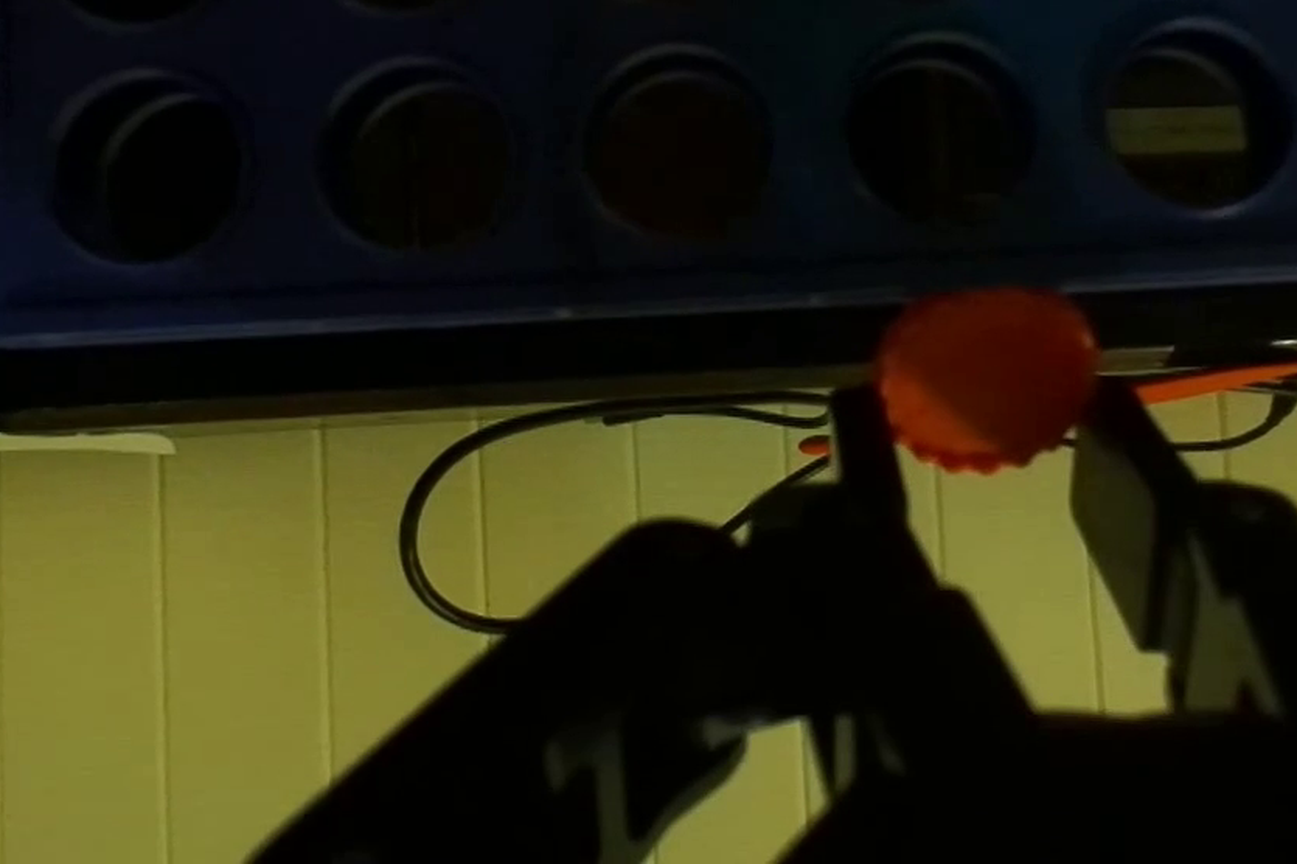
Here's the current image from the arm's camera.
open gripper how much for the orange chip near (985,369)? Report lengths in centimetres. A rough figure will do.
Maybe 3 cm.

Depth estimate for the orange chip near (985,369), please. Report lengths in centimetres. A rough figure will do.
That's 16 cm.

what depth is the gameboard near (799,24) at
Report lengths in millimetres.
Roughly 154 mm.

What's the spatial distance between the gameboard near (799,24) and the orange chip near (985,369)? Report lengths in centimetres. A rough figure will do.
The distance is about 5 cm.

